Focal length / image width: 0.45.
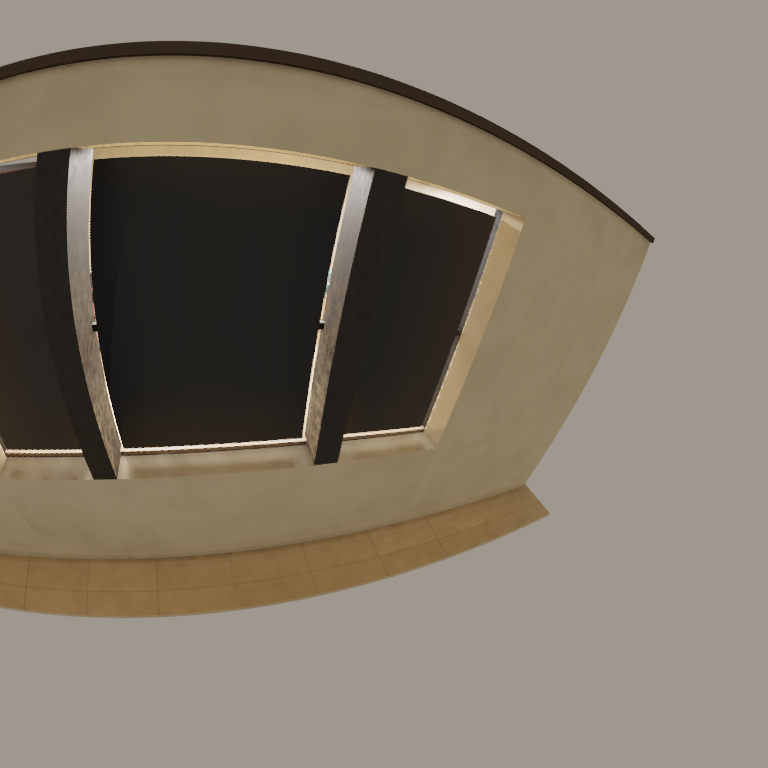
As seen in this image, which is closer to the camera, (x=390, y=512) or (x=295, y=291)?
(x=295, y=291)

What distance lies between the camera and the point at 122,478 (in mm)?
1565

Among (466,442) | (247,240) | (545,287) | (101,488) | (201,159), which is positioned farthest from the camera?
(466,442)

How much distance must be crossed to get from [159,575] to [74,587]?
2.453 ft

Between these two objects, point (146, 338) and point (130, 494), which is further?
point (130, 494)

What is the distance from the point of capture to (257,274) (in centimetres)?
151.6

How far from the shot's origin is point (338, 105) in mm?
1036

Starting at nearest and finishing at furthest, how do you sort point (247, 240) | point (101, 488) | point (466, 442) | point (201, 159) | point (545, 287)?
1. point (201, 159)
2. point (247, 240)
3. point (101, 488)
4. point (545, 287)
5. point (466, 442)

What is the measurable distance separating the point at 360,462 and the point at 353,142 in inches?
73.47

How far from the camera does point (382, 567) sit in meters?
2.578

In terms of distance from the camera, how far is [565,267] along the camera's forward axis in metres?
2.026

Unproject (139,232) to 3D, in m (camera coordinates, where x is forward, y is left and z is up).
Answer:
(1.152, 1.061, 0.658)

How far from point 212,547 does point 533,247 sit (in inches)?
118.40

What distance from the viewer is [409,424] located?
2582 mm

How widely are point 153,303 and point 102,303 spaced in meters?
0.270

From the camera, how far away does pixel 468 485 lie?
10.336 ft

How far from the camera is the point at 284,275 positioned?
1.576m

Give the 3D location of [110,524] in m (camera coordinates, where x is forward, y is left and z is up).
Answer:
(1.688, 1.825, -0.938)

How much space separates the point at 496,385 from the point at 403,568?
1662 millimetres

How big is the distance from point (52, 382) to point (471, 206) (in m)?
4.863

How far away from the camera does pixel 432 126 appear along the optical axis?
47.83 inches

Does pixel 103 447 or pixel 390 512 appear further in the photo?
pixel 390 512

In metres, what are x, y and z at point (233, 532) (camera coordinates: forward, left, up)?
(2.197, 1.086, -1.071)
